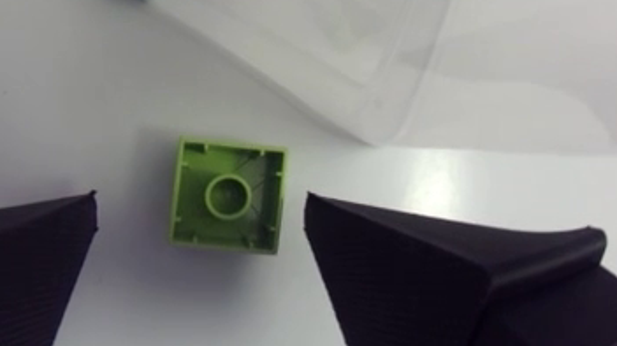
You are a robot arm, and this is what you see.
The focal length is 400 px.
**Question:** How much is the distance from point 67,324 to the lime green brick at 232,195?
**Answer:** around 0.08 m

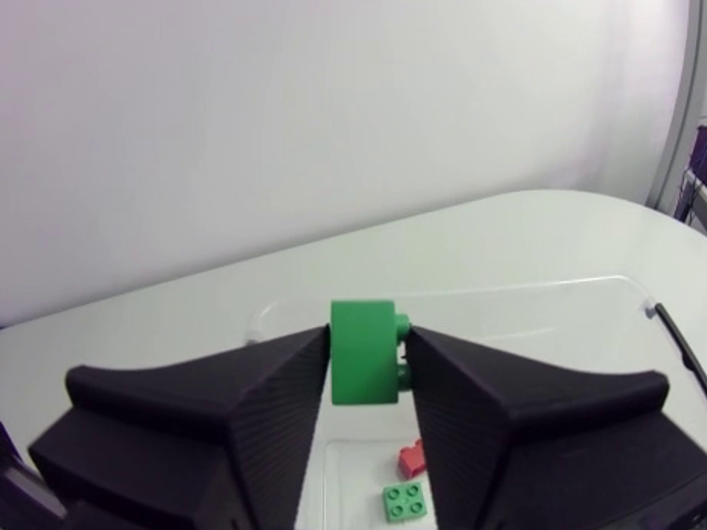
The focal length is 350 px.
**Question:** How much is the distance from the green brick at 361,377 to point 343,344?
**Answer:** around 0.01 m

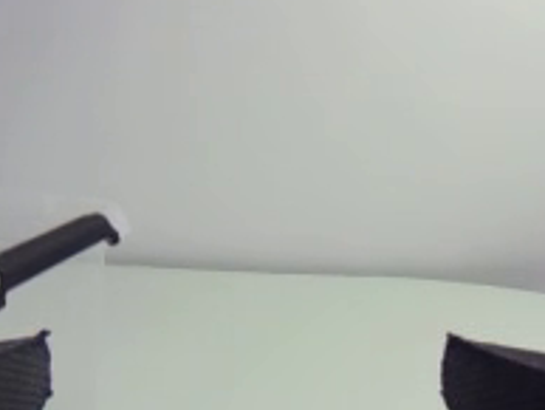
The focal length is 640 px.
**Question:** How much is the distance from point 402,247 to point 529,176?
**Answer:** around 0.19 m

